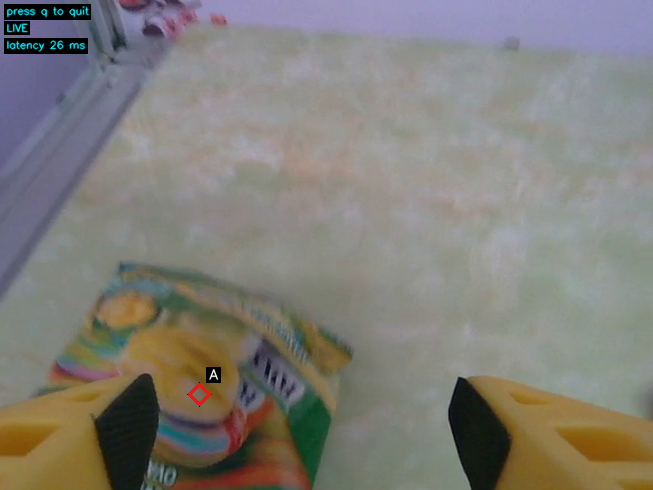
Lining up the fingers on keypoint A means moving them 43 mm to the left and 71 mm down.
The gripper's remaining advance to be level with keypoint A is 53 mm.
